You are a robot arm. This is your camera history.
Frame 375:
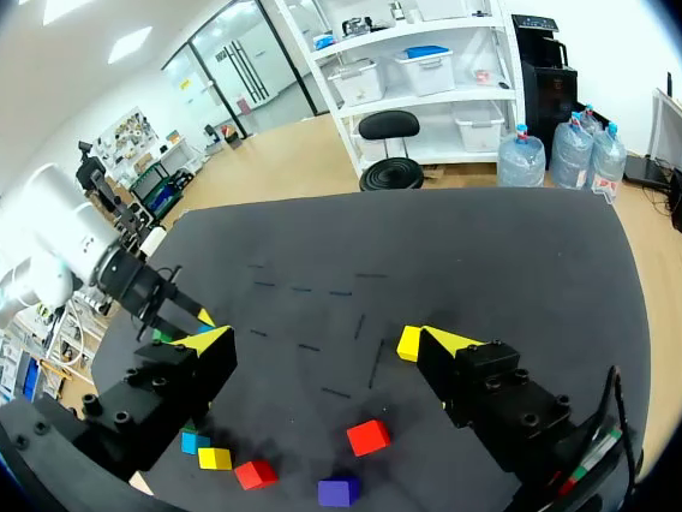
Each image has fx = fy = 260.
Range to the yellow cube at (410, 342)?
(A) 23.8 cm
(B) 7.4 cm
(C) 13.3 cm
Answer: A
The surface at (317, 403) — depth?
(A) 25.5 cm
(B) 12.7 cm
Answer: A
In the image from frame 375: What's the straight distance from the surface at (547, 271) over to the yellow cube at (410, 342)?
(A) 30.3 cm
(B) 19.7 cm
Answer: B
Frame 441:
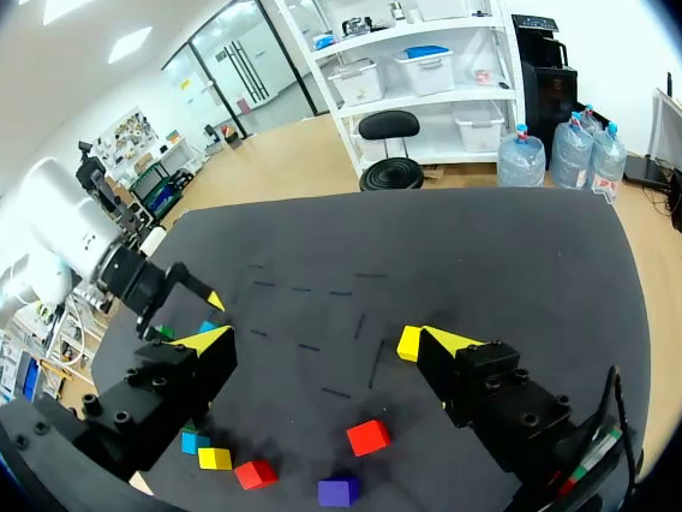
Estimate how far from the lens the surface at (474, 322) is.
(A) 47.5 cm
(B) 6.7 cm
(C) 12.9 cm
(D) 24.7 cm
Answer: D
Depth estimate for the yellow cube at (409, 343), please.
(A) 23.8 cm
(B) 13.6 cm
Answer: A
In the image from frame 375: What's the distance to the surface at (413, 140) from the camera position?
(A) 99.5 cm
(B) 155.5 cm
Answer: B
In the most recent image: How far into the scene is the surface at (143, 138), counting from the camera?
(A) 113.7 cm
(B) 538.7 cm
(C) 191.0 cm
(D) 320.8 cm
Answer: D
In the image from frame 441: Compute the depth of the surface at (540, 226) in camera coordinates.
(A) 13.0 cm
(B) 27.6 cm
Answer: B
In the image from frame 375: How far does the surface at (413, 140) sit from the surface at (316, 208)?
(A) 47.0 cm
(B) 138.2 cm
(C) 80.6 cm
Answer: B
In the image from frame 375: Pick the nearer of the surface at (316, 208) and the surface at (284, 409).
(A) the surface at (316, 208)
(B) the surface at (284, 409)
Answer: B
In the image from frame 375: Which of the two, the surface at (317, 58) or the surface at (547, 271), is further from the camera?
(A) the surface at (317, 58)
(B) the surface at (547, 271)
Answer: A
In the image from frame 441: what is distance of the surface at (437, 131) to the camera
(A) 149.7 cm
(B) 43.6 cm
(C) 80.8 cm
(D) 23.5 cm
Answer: A
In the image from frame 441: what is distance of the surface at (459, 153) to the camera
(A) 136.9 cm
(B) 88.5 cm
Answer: A
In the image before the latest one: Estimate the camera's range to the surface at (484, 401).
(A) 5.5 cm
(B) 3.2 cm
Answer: A
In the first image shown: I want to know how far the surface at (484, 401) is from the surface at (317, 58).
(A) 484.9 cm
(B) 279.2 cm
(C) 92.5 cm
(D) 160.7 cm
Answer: D
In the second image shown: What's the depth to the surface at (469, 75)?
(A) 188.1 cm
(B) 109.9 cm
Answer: B
